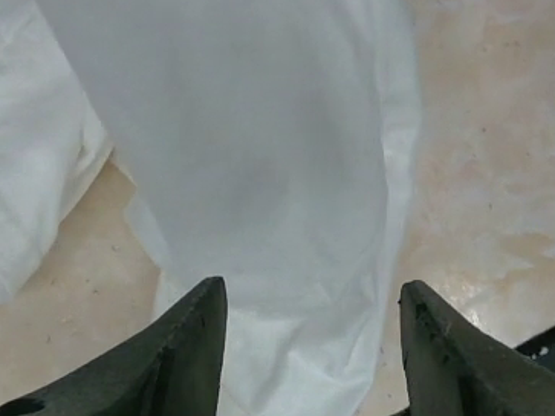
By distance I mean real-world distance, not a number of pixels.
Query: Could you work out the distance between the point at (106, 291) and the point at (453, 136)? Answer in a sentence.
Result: My estimate is 19.0 centimetres.
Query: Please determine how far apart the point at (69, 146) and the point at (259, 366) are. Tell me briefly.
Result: Close to 13.7 centimetres.
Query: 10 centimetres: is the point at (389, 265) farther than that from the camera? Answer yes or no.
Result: yes
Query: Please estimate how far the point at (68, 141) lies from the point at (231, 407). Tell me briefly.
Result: Straight line: 14.8 centimetres.
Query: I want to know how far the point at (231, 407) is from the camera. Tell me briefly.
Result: About 28.7 centimetres from the camera.
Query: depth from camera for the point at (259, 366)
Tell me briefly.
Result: Around 28.1 centimetres.
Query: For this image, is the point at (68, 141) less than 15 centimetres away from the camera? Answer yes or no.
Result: no
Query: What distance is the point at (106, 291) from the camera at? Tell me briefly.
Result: Maybe 29.0 centimetres.
